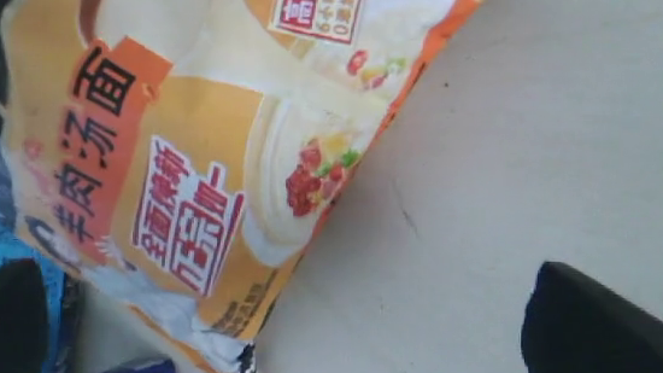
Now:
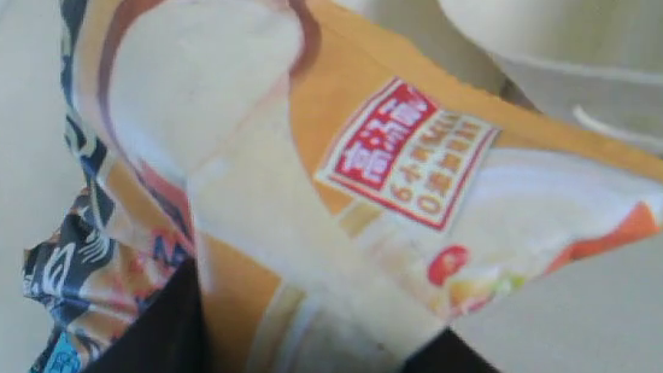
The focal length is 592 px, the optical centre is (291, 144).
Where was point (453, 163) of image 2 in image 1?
moved
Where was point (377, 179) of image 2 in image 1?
moved
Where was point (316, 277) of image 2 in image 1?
moved
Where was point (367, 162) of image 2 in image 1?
moved
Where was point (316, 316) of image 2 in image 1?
moved
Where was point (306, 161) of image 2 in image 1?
moved
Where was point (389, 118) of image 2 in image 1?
moved
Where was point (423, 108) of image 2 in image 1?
moved
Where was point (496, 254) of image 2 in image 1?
moved
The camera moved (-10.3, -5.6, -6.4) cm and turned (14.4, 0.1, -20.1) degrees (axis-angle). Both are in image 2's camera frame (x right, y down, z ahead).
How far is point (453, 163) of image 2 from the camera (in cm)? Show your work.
In image 1: it moved, so can't triangulate
Depth by eye ~ 8.2 cm
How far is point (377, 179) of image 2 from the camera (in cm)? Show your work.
In image 1: it moved, so can't triangulate
Depth by eye ~ 8.1 cm
